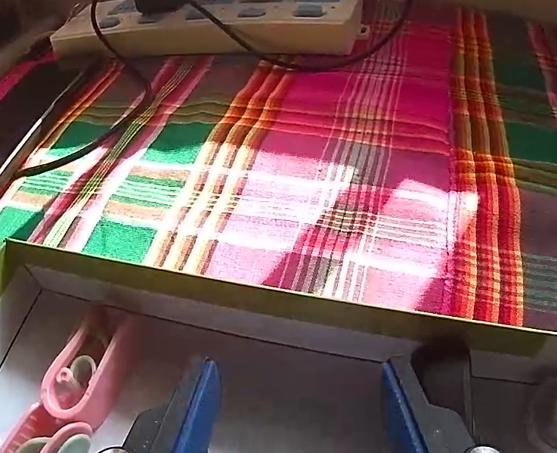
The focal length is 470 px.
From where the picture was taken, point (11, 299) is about 17.3 cm away.
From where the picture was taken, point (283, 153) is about 23.3 cm away.
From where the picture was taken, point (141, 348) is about 16.7 cm away.
